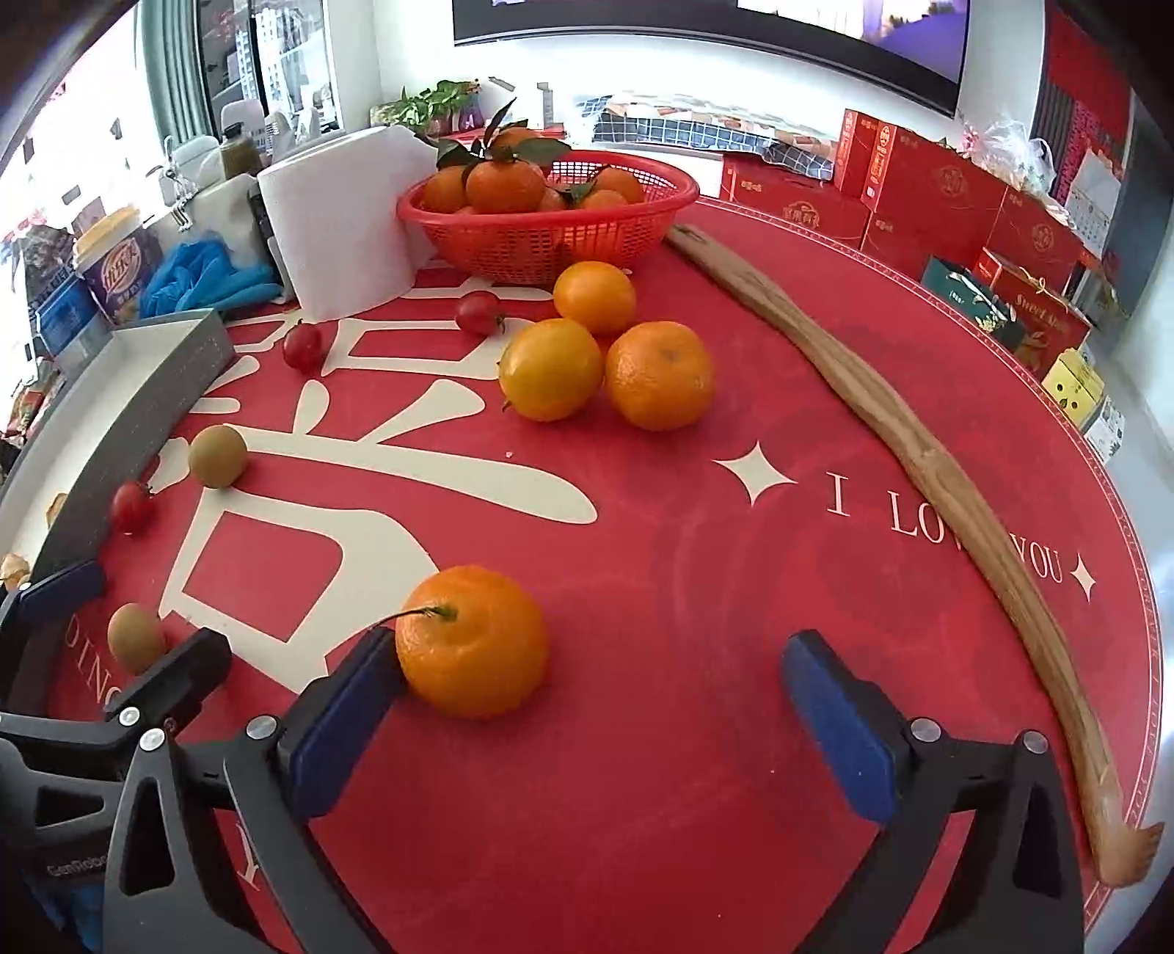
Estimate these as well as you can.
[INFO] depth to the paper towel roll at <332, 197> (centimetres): 16
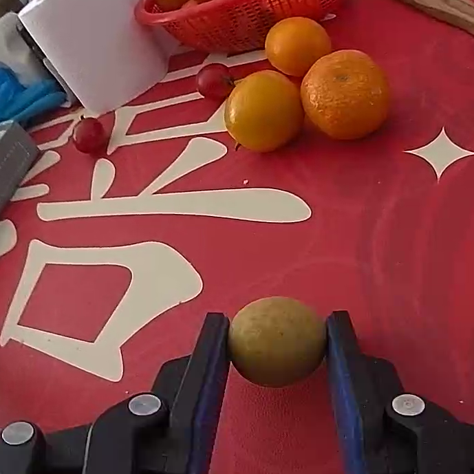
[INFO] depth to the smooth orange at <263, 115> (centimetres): 17
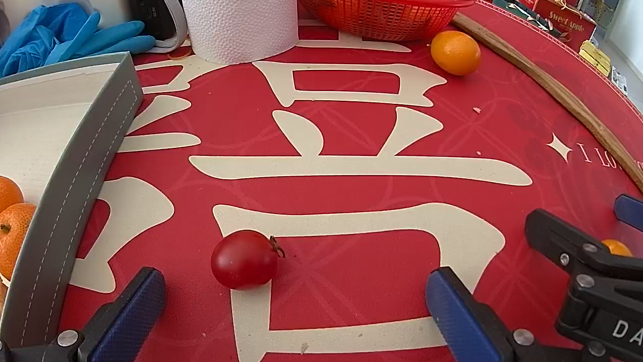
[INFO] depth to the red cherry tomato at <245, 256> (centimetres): 10
